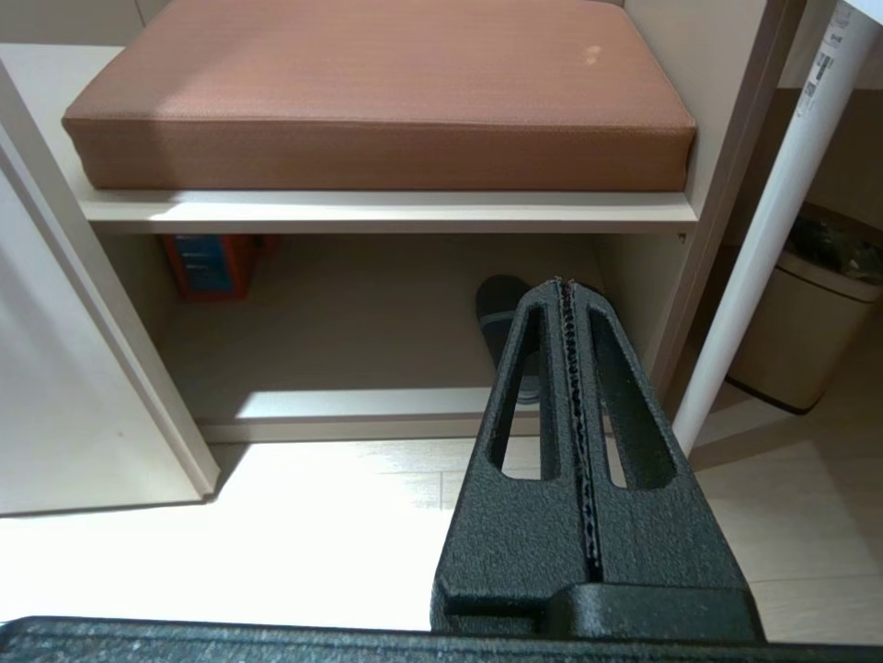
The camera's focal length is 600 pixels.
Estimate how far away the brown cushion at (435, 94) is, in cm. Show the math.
Actual span ≈ 68.7 cm
Edges: (79, 93), (678, 96)
Apparent span = √((678 − 79)² + (96 − 93)²) = 599 px
Distance from the camera = focal length × actual span ÷ apparent span = 600 × 68.7 ÷ 599 = 68.8 cm
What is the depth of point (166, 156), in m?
0.658
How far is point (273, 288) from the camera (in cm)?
110.6
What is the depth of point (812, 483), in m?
0.953
